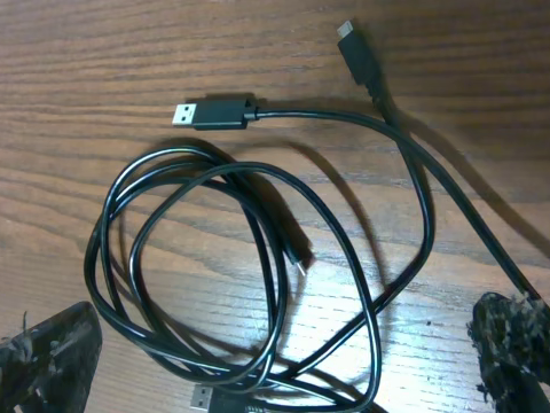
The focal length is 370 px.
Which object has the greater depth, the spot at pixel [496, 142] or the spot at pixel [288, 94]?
the spot at pixel [288, 94]
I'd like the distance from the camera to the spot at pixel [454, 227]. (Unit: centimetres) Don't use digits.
sixteen centimetres
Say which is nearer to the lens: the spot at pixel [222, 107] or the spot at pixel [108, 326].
the spot at pixel [222, 107]
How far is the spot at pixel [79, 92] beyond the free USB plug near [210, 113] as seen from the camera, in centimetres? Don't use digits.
four centimetres
